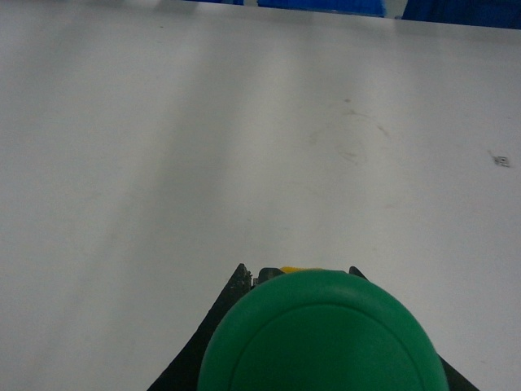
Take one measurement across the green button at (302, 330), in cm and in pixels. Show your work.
True size: about 4.1 cm
Edges: (215, 330), (424, 330)
Size in pixels = 424 - 215 = 209 px
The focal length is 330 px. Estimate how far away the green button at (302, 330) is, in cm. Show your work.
Distance from the camera = focal length * true size / size in pixels = 330 * 4.1 / 209 = 6.5 cm
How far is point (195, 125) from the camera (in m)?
0.332
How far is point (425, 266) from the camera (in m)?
0.255
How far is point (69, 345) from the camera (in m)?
0.215
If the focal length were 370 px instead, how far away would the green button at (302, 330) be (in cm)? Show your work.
Distance from the camera = focal length * true size / size in pixels = 370 * 4.1 / 209 = 7.3 cm
